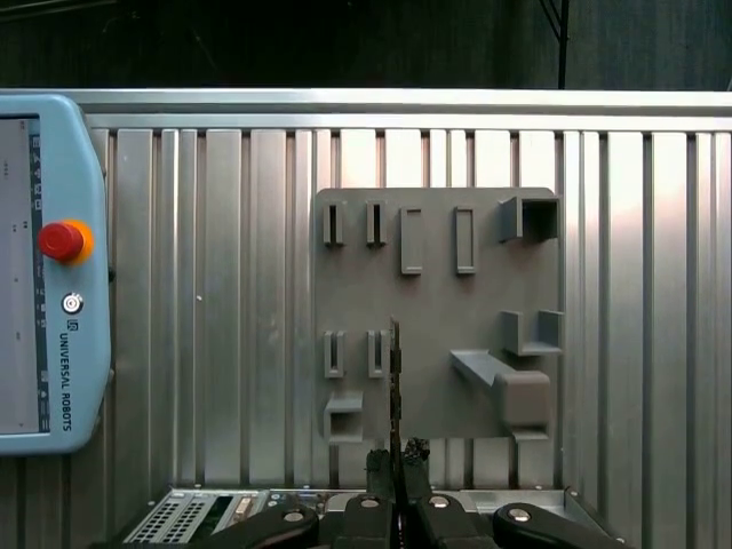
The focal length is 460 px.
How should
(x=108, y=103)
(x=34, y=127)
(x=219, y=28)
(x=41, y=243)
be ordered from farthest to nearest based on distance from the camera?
(x=219, y=28), (x=108, y=103), (x=34, y=127), (x=41, y=243)

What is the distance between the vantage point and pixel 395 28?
1178 millimetres

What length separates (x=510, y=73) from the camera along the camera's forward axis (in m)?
1.18

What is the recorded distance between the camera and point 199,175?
0.40 m

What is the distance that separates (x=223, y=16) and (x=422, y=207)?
1.08 metres

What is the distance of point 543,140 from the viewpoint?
39.9cm

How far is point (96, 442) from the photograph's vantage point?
394 millimetres

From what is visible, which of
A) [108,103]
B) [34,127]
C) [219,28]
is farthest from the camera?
[219,28]

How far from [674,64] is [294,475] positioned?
4.717ft

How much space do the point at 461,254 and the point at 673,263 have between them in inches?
7.59

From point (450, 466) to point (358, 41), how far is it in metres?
1.11

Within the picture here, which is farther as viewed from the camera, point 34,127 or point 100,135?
point 100,135

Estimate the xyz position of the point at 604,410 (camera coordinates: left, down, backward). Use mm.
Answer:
(-212, 114, -397)

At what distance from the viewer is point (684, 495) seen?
0.40 meters

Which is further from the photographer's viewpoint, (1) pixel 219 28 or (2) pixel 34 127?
(1) pixel 219 28

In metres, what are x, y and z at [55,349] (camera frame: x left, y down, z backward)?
(0.249, 0.055, -0.362)

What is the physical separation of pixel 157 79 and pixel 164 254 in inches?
38.59

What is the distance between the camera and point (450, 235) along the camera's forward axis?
390mm

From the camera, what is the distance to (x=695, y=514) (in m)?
0.40

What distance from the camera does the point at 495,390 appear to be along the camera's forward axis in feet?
0.86

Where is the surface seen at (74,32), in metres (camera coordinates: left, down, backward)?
(0.749, -0.642, -1.161)

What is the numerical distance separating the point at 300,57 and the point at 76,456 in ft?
3.51
